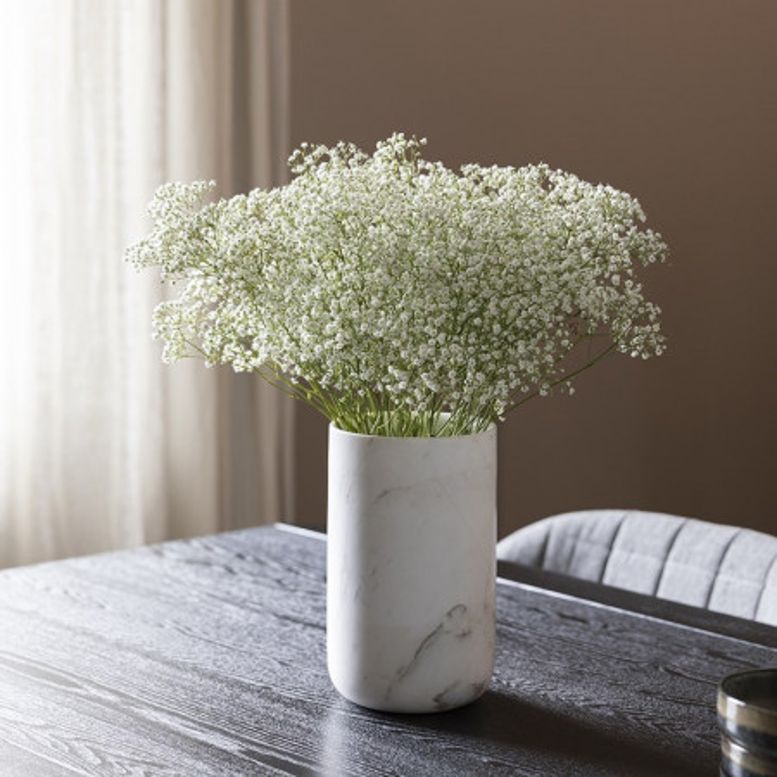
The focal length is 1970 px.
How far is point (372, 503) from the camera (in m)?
1.766
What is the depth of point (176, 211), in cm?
174.5
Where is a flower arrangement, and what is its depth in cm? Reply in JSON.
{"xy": [403, 284], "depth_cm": 168.6}
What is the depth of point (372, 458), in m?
1.762
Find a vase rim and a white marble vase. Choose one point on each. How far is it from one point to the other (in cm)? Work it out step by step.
Vase rim: pixel (416, 439), depth: about 175.0 cm
White marble vase: pixel (410, 568), depth: about 176.3 cm
Difference in the image plane: about 11.7 cm
Depth difference = 176.3 - 175.0 = 1.3 cm
Distance = sqrt(difference in the image plane^2 + depth difference^2) = sqrt(11.7^2 + 1.3^2) = 11.8 cm
